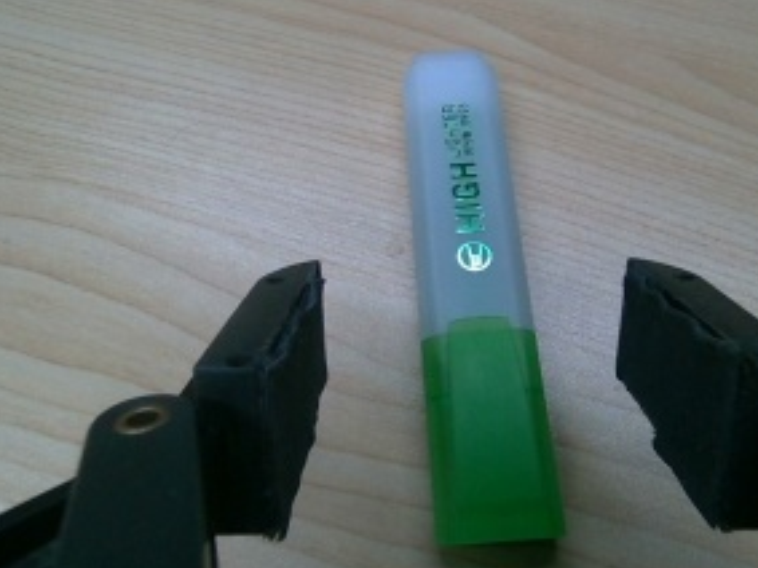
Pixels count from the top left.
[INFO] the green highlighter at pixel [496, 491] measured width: 0.9 inches
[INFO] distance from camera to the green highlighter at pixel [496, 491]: 4.2 inches
